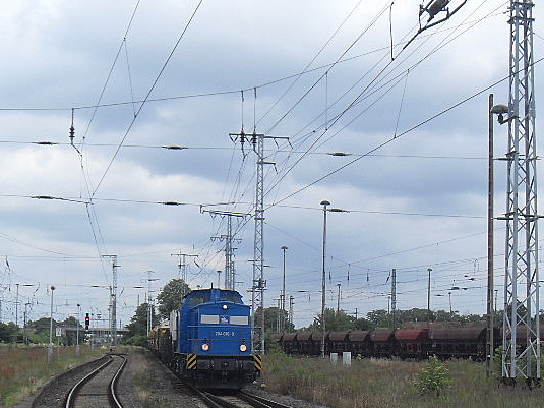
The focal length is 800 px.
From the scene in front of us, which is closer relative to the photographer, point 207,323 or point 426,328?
point 207,323

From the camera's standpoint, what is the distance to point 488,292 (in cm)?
2783

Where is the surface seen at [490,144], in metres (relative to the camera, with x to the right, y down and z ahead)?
(7.64, -2.07, 28.32)

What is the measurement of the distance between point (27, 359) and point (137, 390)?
1867 cm

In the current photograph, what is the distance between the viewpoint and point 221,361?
28671 millimetres

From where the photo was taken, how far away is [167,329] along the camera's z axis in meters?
46.0

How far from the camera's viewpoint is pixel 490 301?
2773 cm

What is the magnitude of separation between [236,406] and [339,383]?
15.8 feet

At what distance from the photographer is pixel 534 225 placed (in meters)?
21.5

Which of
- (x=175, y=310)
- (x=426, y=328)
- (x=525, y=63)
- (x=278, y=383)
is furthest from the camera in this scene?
(x=426, y=328)

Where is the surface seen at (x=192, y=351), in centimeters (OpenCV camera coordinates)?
(-297, 551, 2994)

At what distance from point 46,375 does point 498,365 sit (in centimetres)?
2143

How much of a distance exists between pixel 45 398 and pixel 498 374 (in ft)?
48.6

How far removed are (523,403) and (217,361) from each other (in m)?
13.2

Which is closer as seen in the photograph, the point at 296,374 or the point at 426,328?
the point at 296,374

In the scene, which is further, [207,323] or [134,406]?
[207,323]

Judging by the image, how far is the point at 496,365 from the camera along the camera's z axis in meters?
27.0

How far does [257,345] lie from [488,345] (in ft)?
60.1

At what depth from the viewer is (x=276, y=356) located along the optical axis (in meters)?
38.8

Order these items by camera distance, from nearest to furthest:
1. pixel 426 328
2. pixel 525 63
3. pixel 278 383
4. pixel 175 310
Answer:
1. pixel 525 63
2. pixel 278 383
3. pixel 175 310
4. pixel 426 328

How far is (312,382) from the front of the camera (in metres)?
28.6

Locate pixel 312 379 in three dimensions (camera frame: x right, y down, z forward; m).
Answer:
(1.45, 6.29, 29.02)

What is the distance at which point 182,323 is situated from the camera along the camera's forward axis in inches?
1309
